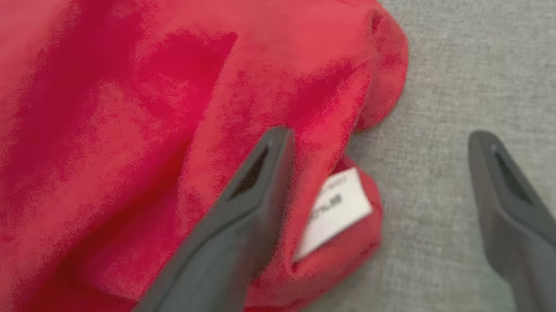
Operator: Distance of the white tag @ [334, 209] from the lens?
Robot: 3.8 inches
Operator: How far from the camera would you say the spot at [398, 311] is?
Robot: 3.9 inches
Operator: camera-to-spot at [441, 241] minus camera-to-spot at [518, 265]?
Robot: 1.2 inches
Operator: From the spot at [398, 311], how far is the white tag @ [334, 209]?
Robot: 1.1 inches
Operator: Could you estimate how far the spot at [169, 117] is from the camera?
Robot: 4.7 inches
